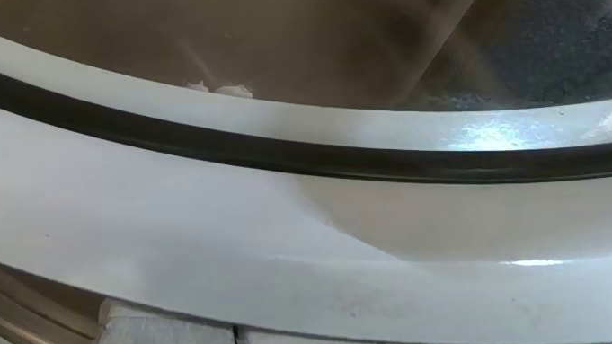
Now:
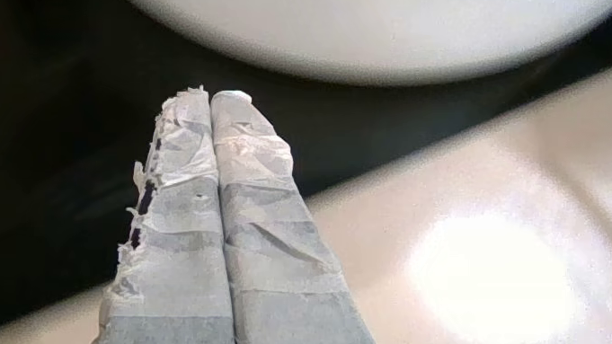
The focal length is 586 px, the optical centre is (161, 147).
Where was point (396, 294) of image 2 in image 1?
out of view
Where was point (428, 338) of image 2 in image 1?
out of view
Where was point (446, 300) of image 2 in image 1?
out of view
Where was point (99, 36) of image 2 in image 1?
out of view
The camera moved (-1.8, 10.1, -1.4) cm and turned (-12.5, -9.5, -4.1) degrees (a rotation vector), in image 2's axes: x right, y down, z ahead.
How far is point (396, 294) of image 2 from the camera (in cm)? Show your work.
Match in image 1: out of view, so can't triangulate
Depth ≈ 22.8 cm
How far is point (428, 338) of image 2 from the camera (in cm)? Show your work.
Match in image 1: out of view, so can't triangulate
Depth ≈ 22.1 cm
